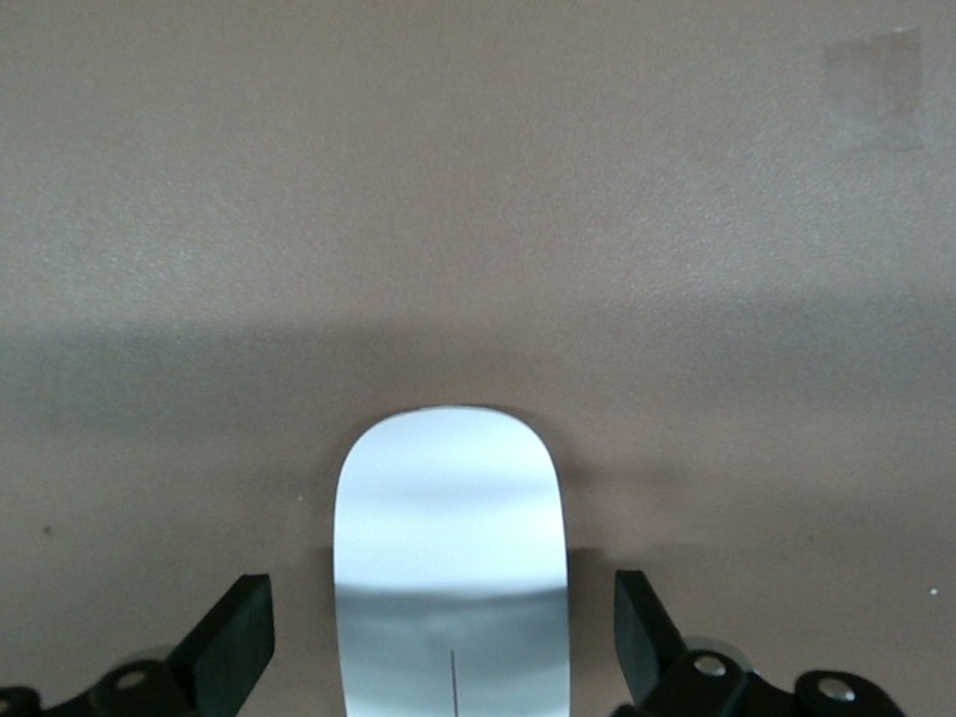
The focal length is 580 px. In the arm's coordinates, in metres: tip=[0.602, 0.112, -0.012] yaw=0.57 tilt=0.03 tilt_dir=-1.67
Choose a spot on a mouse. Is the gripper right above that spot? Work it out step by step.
Mouse: pixel (448, 553)
Where the gripper would land: (446, 583)
Error right in the picture ≈ 0.002 m
Error up in the picture ≈ 0.014 m
Picture right, in the arm's axes = (cos(yaw), sin(yaw)) = (cos(0.57), sin(0.57)) = (0.842, 0.540)
Picture up, in the arm's axes = (-sin(yaw), cos(yaw)) = (-0.540, 0.842)
Move = error right × picture right + error up × picture up = 0.002 × (0.842, 0.540) + 0.014 × (-0.540, 0.842) = (-0.006, 0.013) m
New position = tip + move = (0.602, 0.112) + (-0.006, 0.013) = (0.596, 0.125) m
Distance to move = √((-0.006)² + 0.013²) = 0.014 m
Lined up (within 0.02 m)? 0.014 < 0.02, so yes
